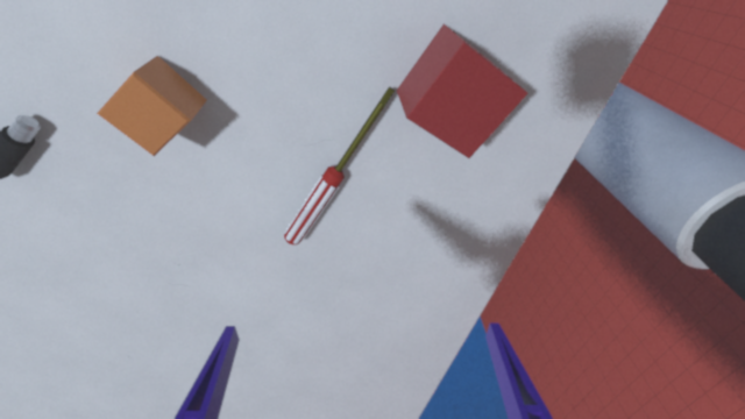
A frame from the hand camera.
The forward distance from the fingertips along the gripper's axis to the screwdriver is 13.4 cm.
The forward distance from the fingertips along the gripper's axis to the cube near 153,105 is 11.3 cm.
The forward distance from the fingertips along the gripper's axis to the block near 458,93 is 10.9 cm.
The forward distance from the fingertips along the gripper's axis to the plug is 12.7 cm.
